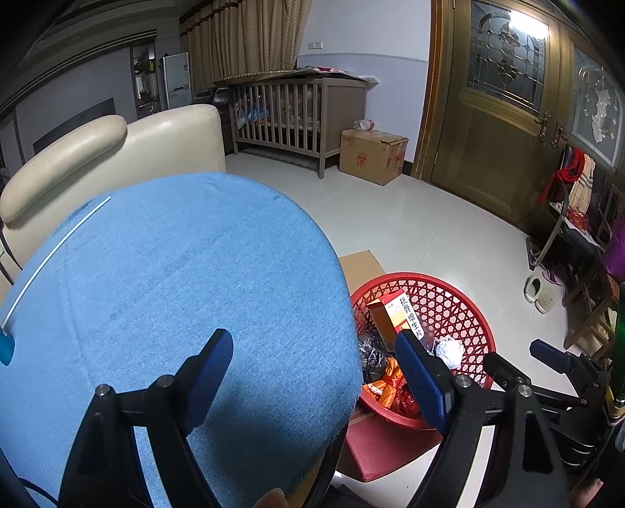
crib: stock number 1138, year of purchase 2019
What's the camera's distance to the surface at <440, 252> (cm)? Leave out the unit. 126.4
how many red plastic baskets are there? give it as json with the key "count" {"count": 1}
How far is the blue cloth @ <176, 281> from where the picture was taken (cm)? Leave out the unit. 27.9
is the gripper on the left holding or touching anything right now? no, its jaws are open and empty.
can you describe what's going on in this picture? it's an indoor room with a light tiled floor, seen past some black gripper arms with dark blue pads. a blue-covered surface fills the left side, and a red plastic basket with wrappers and other rubbish sits next to it. further back there's a wooden crib, a cardboard box and a big door with decorative glass.
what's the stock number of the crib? it's 1138
